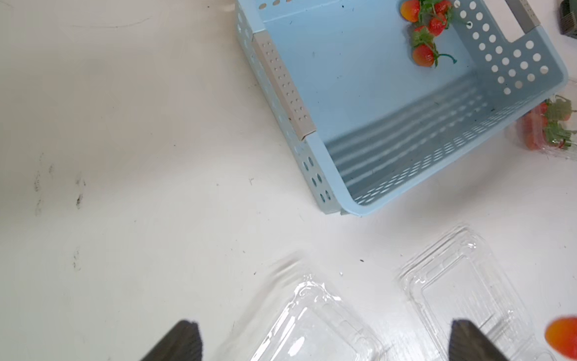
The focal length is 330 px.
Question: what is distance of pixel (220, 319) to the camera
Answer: 27.4 cm or so.

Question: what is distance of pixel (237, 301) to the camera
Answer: 27.8 cm or so.

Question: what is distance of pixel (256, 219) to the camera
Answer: 29.3 cm or so.

